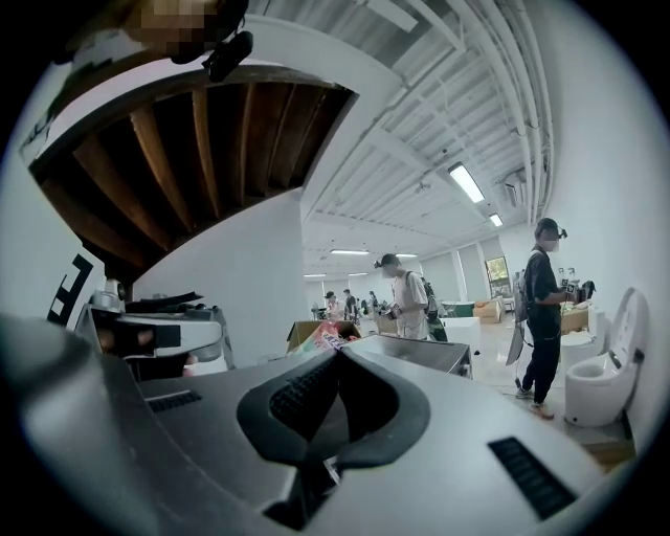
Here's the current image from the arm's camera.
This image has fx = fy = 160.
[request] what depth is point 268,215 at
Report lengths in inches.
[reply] About 68.7 inches.
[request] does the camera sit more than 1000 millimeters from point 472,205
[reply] Yes.
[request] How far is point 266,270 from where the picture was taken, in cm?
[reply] About 167.6 centimeters.
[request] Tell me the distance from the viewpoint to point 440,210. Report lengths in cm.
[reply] About 296.7 centimeters.
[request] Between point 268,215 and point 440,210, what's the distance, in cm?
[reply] About 333.0 centimeters.
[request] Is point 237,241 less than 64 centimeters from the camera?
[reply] No.
